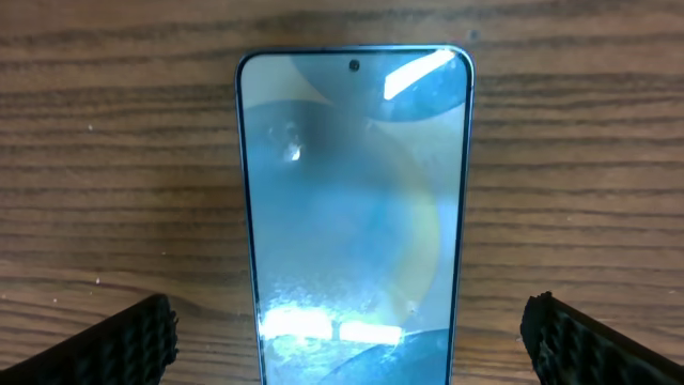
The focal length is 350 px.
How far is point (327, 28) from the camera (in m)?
0.113
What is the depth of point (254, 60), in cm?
10.7
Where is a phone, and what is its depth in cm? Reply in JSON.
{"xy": [355, 112], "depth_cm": 11.1}
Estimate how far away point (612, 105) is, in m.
0.121
